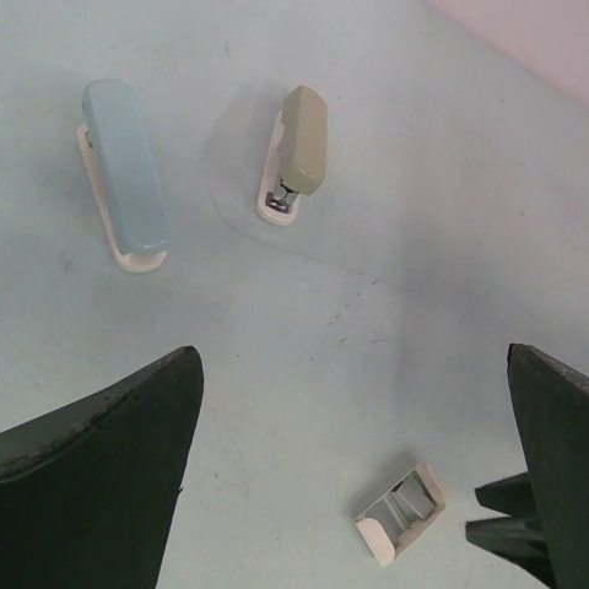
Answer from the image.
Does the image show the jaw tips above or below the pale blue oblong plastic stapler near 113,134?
below
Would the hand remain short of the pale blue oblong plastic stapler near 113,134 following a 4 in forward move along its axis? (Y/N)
Y
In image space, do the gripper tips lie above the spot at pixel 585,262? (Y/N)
N
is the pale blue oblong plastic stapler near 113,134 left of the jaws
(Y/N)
Y
